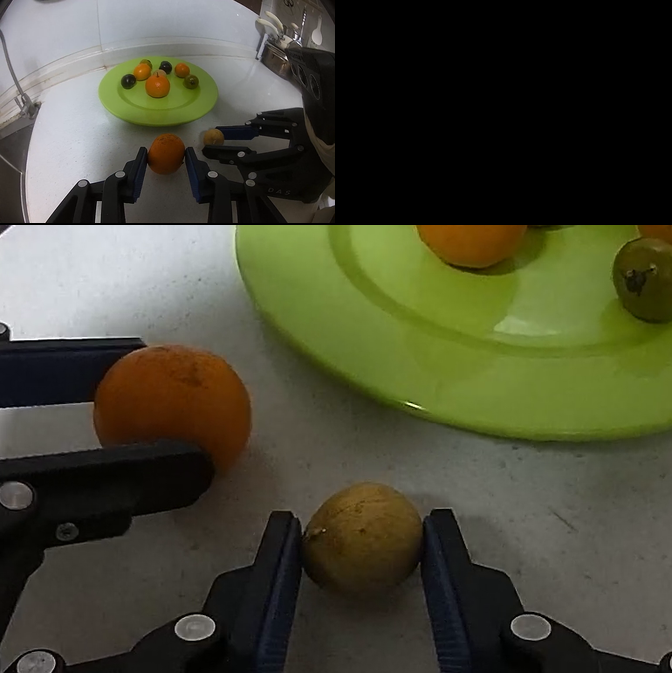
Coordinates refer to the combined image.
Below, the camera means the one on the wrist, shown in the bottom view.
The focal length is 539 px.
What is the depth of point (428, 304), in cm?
17.9
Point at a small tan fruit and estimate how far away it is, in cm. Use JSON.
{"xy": [363, 538], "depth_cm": 10.5}
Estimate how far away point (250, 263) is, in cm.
18.0
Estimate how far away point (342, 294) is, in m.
0.175
